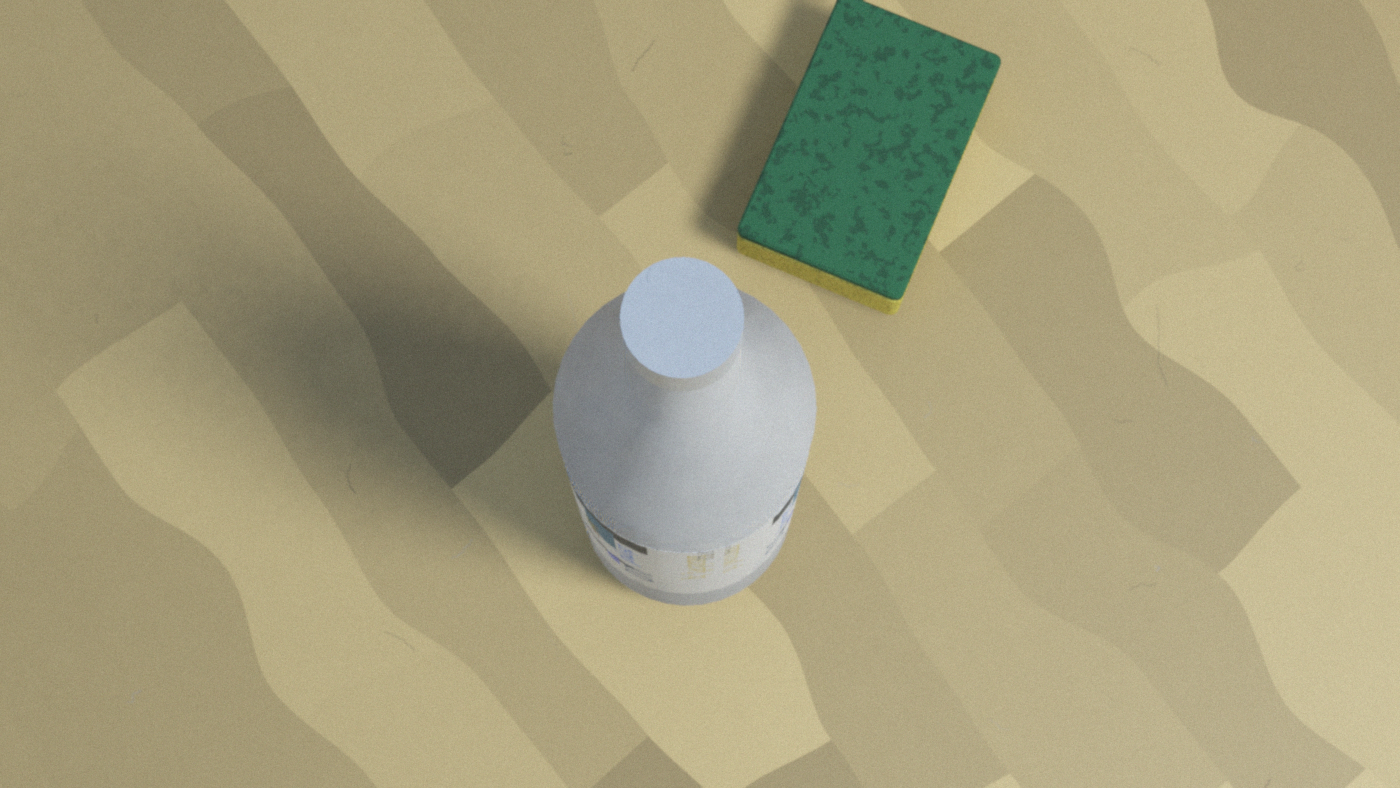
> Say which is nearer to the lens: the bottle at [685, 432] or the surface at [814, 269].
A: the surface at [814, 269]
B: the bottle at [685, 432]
B
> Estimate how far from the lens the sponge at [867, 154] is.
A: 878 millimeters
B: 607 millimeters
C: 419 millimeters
A
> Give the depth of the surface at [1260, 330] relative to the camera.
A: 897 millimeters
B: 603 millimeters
A
